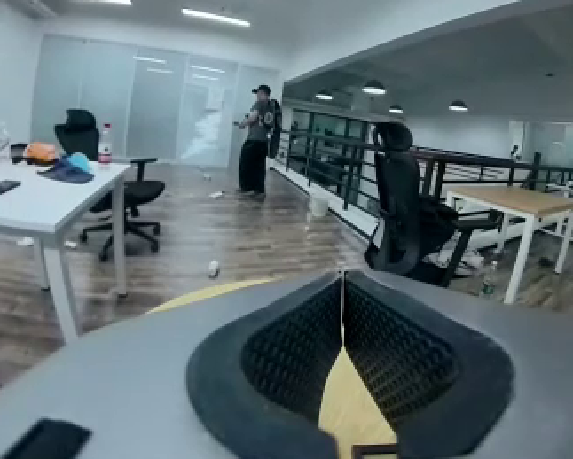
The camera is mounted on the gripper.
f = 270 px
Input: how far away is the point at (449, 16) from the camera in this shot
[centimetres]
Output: ~140.6 centimetres.
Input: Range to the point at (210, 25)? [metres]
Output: ~4.582 metres.
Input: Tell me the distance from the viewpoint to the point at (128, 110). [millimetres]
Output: ~4882 millimetres.
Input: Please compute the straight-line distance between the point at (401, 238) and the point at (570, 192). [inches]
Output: ~137.5 inches.
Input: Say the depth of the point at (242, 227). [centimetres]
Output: ~293.3 centimetres.
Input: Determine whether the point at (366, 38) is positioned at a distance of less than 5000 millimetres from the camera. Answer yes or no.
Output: Yes.
